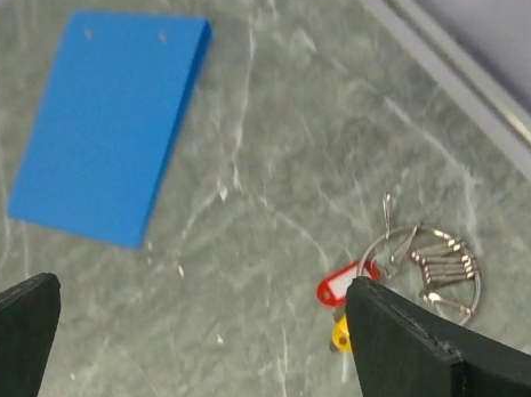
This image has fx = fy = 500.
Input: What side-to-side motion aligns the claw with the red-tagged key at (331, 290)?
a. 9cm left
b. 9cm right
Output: b
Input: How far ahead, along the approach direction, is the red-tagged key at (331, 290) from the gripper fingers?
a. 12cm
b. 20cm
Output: a
